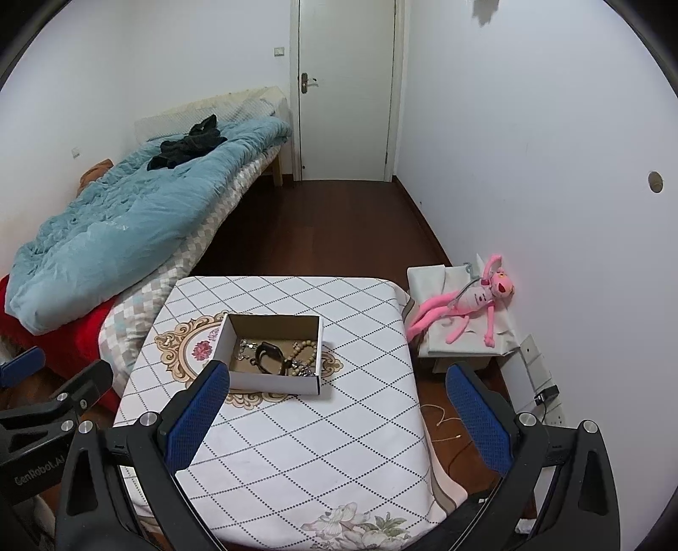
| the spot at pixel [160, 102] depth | 156.6 cm |
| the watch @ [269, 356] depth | 47.1 cm |
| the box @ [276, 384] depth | 39.1 cm |
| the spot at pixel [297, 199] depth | 203.4 cm |
